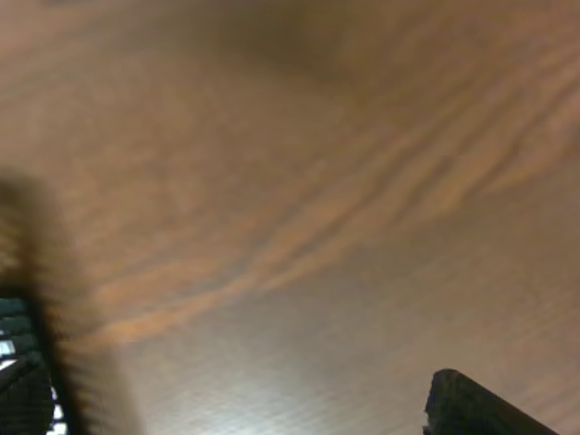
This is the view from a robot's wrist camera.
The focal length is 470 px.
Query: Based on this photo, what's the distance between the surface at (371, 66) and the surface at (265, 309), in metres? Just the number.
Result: 0.174
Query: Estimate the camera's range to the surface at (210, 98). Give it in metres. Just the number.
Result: 0.320
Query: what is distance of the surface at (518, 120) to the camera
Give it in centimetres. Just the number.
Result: 31.4
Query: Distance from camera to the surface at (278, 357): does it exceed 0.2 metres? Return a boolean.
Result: True
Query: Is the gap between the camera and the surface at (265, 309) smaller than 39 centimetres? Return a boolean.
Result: True
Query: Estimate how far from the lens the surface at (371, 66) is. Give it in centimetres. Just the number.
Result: 31.9
